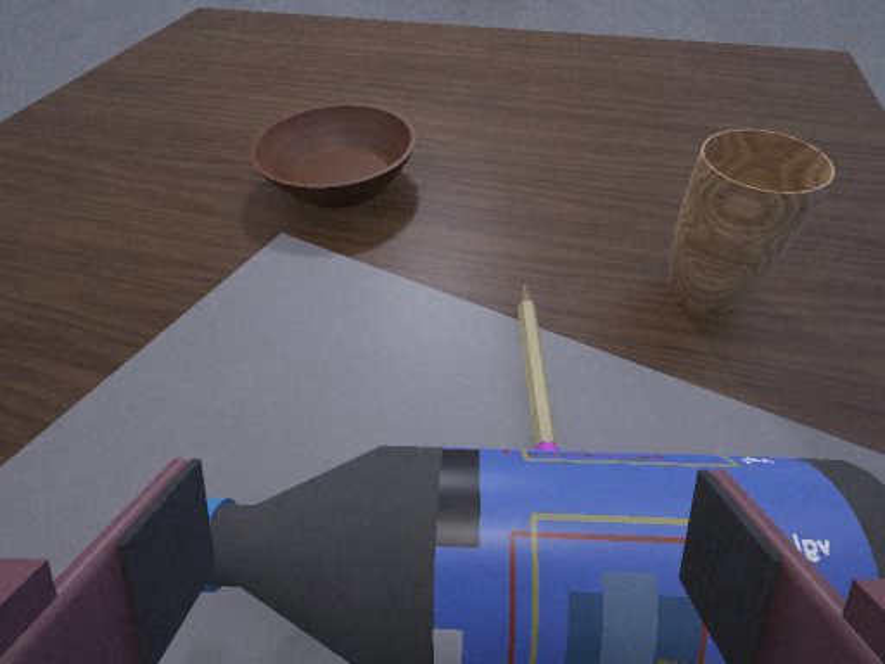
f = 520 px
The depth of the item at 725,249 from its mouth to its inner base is 3.2 inches.
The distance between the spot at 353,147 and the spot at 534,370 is 10.0 inches.
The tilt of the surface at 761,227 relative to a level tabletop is 89 deg.
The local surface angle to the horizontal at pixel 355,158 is 1 deg.
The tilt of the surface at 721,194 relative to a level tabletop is 90 deg.
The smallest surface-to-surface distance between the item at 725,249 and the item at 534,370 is 3.1 inches.
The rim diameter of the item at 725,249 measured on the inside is 2.2 inches.
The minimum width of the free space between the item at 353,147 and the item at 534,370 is 4.7 inches.
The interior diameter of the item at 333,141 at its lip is 4.3 inches.
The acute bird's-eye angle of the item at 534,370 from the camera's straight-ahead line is 2 deg.
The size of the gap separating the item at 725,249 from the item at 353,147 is 6.9 inches.
